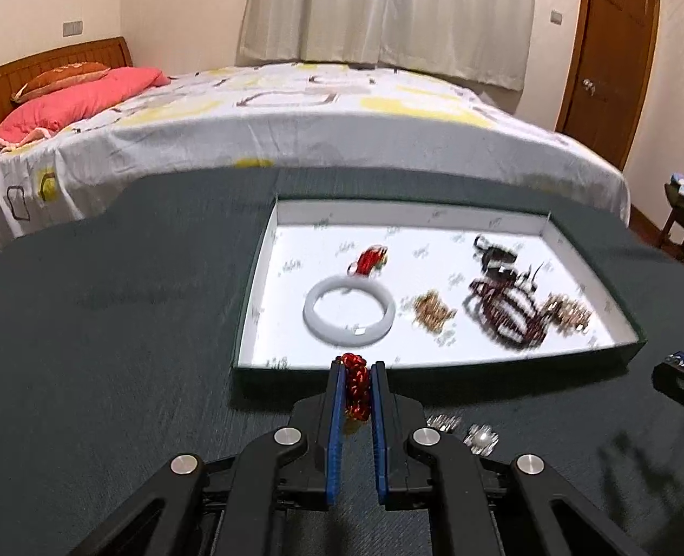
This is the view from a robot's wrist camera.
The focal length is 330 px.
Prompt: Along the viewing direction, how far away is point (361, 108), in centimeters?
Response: 56.1 centimeters

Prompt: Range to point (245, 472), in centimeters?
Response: 6.0 centimeters

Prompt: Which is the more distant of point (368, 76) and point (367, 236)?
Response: point (368, 76)

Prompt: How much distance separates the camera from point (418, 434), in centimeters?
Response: 7.2 centimeters

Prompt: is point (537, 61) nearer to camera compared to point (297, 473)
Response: no

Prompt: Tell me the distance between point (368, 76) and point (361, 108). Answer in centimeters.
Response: 86.3 centimeters

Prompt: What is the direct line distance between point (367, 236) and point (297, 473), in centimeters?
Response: 29.1 centimeters

